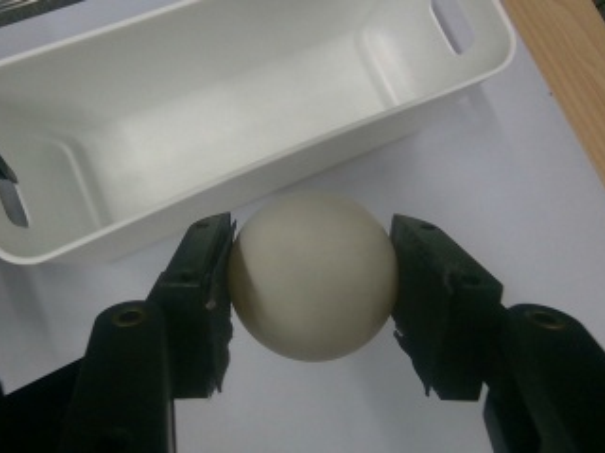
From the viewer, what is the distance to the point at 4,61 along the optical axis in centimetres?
18.1

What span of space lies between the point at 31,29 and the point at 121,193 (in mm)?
144

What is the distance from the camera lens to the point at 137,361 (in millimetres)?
59

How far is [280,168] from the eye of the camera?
21.8cm

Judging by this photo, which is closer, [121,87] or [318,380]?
[121,87]

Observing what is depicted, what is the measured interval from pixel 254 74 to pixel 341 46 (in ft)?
0.227

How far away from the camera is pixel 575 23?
363 millimetres

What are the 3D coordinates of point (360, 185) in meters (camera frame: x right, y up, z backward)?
(0.040, 0.029, -0.297)

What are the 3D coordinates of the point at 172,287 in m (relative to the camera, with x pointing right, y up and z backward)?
(-0.024, -0.011, -0.074)

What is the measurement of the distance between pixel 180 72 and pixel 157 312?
0.731 feet

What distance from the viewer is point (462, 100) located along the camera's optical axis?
0.318m

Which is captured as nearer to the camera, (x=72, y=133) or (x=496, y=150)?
(x=72, y=133)

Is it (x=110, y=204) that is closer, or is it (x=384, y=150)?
(x=110, y=204)

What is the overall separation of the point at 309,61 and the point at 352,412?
248 millimetres

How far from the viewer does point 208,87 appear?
0.941ft

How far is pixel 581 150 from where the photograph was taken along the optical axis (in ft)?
1.072

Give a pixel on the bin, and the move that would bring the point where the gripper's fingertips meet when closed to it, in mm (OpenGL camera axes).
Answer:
(231, 104), offset (-51, 96, -178)

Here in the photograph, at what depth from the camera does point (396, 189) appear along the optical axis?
300mm

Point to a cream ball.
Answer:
[314,287]
